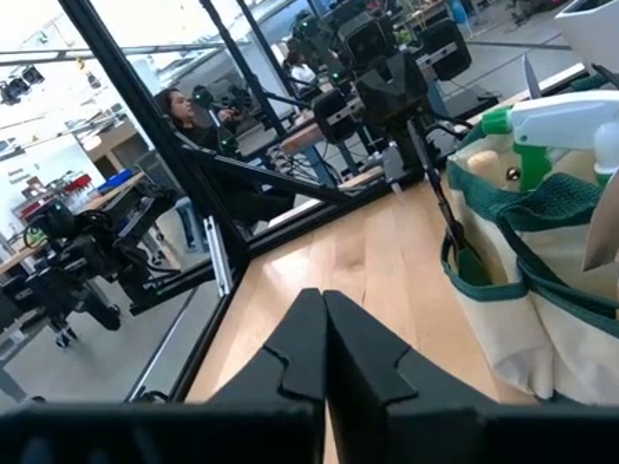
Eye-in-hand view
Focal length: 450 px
The spray bottle located at (562, 119) — depth, in centimeters?
20.1
Does the surface at (168, 11) lie farther from the camera than the surface at (357, 65)?
Yes.
How far do you reckon the surface at (578, 71) is from the spray bottle located at (562, 119), in centimeters?
66.1
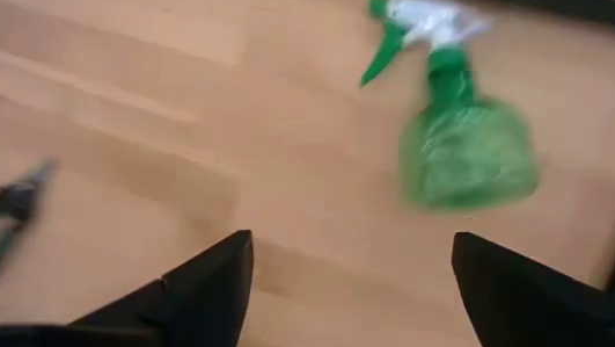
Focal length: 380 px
The bottle located at (469, 156) — depth, in centimeters?
23.8
How far do you reckon the surface at (483, 324) is from the bottle located at (469, 156), in centimeters?
16.9
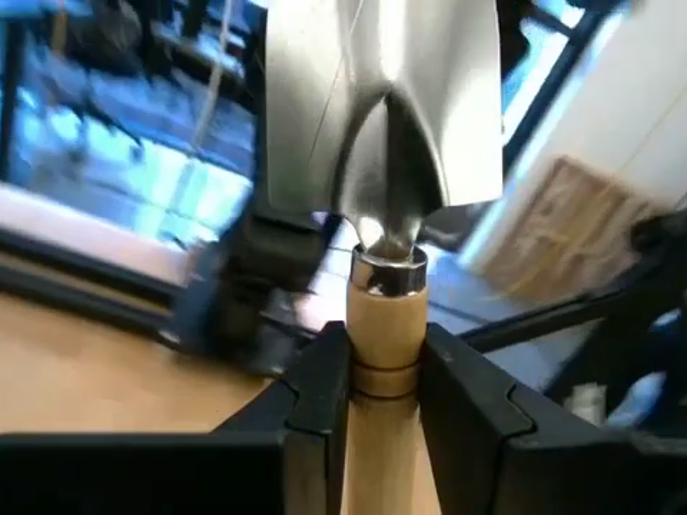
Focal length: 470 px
The wooden-handled trowel located at (385, 215) — depth, in centimeters?
8.9
How far do you reckon the surface at (524, 203) is from the surface at (238, 326), in centimeters?
314.1
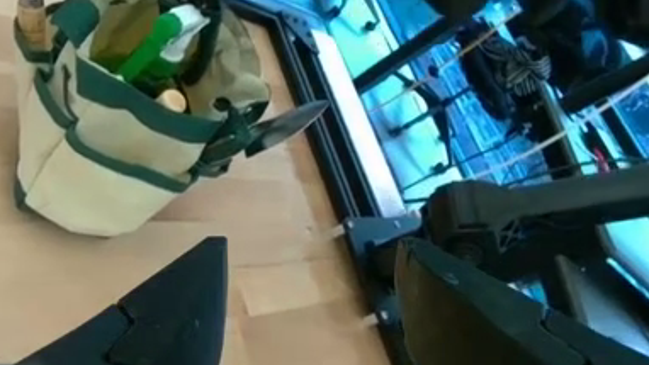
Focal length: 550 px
The green spray bottle located at (150, 41) — depth, in centimeters?
33.5
How far do you reckon the green spray bottle located at (150, 41) is from the surface at (281, 262), in centimeters?
28.9
